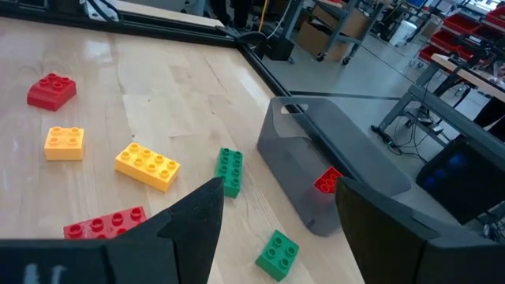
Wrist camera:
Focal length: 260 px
If the gripper's shell got scuffed by the yellow brick seen at (139, 162), which side, left or right in the camera's view, would the scuff least likely be on?
1: right 2: left

1

Treating the picture as a map oriented with north at the top, which is further south: the green studded plastic brick seen at (276, 259) or the red block seen at (53, 90)?
1: the green studded plastic brick 2: the red block

1

If a finger tracing straight across the picture must touch the red block seen at (53, 90) before the yellow brick seen at (139, 162), does it start from the right or left?
1: right 2: left

2

Placing cropped thumbnails of the red block seen at (53, 90) and the green studded plastic brick seen at (276, 259) side by side in their original left-to-right order, which would be at the right end, the red block seen at (53, 90) or the green studded plastic brick seen at (276, 259)?
1: the green studded plastic brick 2: the red block

1

